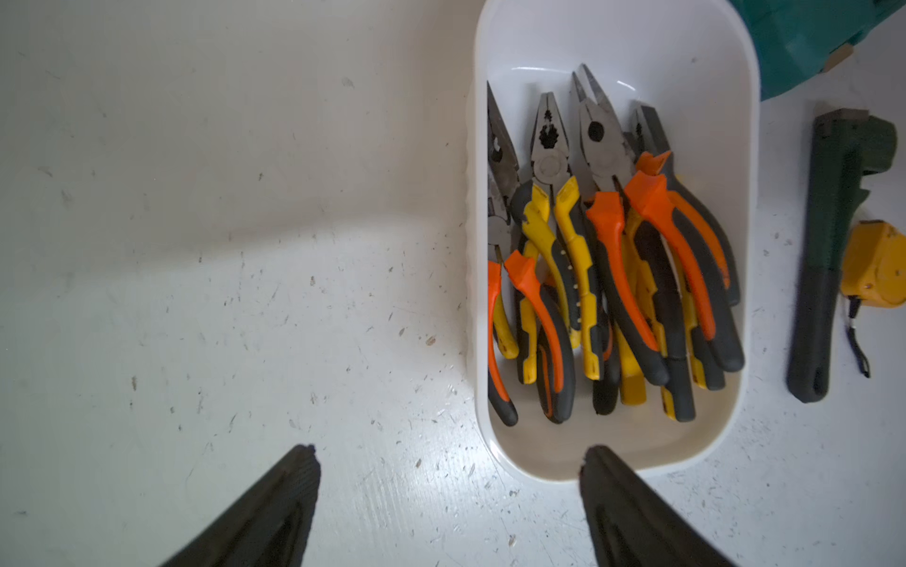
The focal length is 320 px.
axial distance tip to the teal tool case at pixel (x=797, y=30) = 0.173 meters
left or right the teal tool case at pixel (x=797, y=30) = right
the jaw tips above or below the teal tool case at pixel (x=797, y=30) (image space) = below
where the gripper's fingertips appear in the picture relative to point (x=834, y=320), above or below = below
